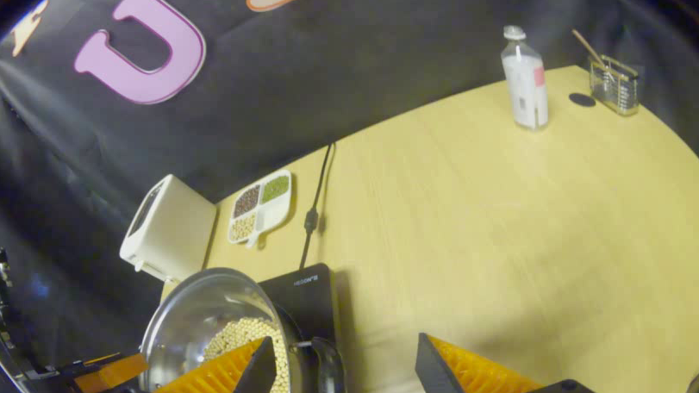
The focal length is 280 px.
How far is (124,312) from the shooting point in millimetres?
478

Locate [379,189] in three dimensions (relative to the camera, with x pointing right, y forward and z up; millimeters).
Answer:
(48, 436, 14)

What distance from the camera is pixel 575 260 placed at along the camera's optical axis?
221 mm

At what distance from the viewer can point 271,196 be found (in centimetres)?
53.2

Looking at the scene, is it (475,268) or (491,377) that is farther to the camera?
(475,268)

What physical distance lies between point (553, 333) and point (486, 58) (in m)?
0.534

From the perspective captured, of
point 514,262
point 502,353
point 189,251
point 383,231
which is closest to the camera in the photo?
point 502,353

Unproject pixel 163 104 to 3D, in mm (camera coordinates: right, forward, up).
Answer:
(-371, 440, 228)

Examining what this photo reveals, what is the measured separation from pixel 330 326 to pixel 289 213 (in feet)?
0.923

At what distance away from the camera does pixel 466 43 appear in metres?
0.414

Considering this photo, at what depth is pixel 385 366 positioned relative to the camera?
9.65 inches

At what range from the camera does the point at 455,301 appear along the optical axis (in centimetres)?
26.5

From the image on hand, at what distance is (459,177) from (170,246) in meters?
0.543

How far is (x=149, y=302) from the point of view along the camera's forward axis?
55.6 cm

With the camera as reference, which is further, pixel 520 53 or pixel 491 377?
pixel 520 53

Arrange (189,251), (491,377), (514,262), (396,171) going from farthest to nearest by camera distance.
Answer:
(189,251) > (396,171) > (514,262) > (491,377)

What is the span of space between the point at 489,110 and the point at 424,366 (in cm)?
49.3

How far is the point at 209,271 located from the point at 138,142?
1.550 feet

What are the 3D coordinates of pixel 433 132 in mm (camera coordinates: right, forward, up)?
(150, 474, 135)

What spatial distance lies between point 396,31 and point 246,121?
0.346 m

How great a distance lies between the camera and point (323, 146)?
59.3cm

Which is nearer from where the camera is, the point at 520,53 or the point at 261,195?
the point at 520,53

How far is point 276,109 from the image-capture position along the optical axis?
50.2 centimetres
